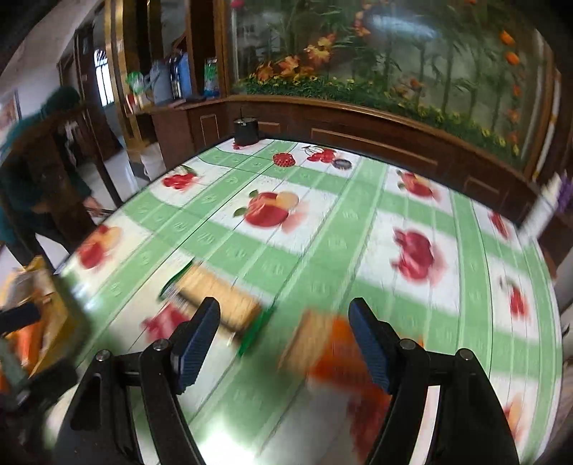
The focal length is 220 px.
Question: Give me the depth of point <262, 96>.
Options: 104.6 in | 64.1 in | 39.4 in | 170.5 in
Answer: 39.4 in

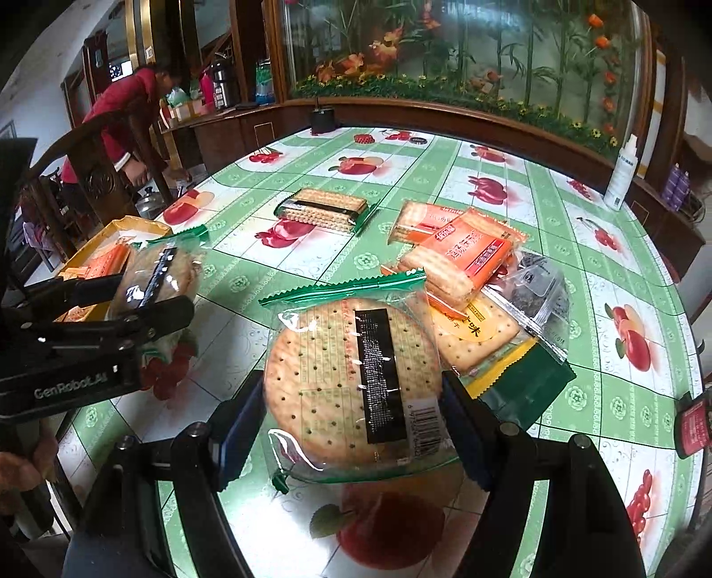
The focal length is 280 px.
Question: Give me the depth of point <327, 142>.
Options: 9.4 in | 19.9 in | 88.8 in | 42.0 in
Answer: 19.9 in

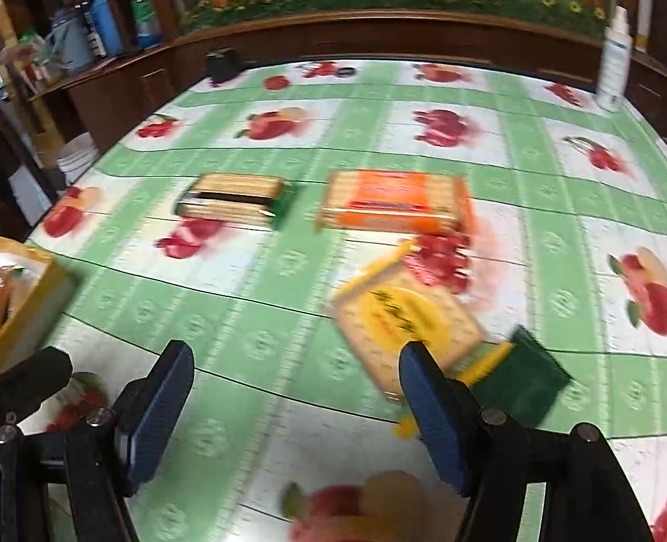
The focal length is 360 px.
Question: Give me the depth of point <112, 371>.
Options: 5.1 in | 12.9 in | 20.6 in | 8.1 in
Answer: 8.1 in

